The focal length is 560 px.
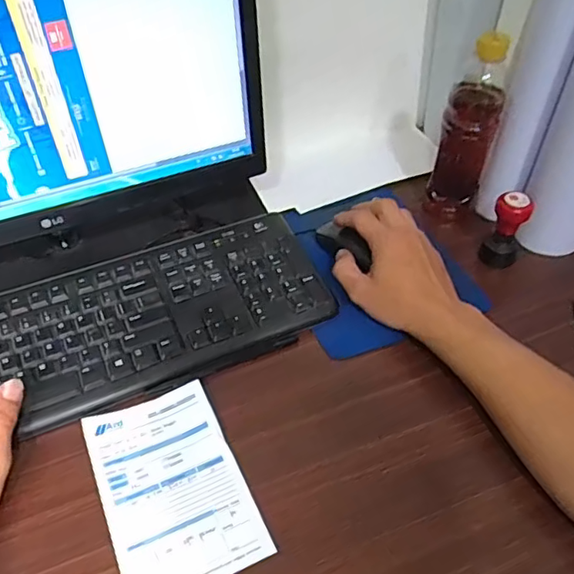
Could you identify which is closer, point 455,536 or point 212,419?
point 455,536

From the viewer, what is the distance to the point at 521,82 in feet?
1.843

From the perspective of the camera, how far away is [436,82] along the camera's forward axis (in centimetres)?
71.0

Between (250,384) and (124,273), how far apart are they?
6.89 inches

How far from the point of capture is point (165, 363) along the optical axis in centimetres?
48.9

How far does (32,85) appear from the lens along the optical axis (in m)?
0.445

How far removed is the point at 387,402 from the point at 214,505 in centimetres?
16.7

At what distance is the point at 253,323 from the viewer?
0.515 meters

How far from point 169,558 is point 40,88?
0.376 metres

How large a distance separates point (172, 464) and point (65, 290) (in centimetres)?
20.6

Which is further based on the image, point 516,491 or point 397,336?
point 397,336

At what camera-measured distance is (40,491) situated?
416mm

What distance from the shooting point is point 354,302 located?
0.534 m

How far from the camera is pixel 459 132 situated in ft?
1.927

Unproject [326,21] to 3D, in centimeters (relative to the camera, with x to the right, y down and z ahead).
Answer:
(4.7, -32.2, 70.3)

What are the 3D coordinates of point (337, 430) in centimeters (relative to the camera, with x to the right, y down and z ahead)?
(4.1, 11.9, 45.4)

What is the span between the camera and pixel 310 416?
46.2cm

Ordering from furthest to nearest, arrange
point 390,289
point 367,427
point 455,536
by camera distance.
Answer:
point 390,289, point 367,427, point 455,536

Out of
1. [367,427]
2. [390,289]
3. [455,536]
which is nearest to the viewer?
[455,536]

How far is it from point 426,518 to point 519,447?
95 mm

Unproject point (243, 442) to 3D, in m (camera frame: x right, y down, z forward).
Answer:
(-0.036, 0.127, 0.444)

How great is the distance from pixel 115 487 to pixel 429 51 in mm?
601

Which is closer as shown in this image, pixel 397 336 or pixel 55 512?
pixel 55 512
